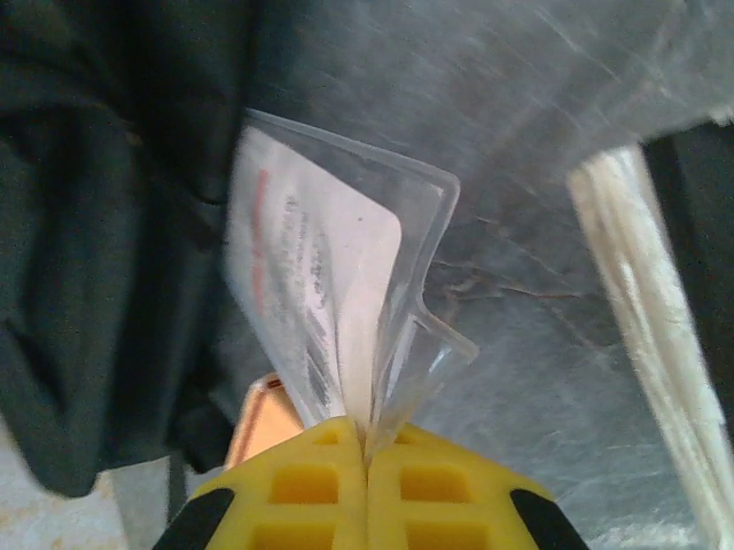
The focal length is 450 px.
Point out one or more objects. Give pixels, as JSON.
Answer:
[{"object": "clear plastic sleeve", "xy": [333, 287]}]

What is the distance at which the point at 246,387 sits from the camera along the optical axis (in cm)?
26.2

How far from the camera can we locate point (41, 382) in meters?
0.226

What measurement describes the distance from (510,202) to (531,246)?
1.6 cm

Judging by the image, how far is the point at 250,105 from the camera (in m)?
0.233

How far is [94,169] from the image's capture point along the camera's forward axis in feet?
0.648

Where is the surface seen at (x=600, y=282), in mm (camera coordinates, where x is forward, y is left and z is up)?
(131, -67, -3)

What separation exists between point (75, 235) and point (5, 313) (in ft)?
0.160

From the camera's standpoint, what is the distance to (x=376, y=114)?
0.180 metres

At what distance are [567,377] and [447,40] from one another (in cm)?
12.0

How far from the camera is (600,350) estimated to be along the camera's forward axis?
0.437 ft

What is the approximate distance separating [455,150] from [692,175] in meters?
0.077

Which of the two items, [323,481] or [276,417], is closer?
[323,481]

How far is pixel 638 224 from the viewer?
0.105 metres

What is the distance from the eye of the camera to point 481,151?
0.152m

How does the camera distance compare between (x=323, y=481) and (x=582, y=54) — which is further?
(x=582, y=54)

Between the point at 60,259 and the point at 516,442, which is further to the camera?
the point at 60,259

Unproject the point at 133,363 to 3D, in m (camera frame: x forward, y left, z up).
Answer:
(0.240, 0.129, -0.050)
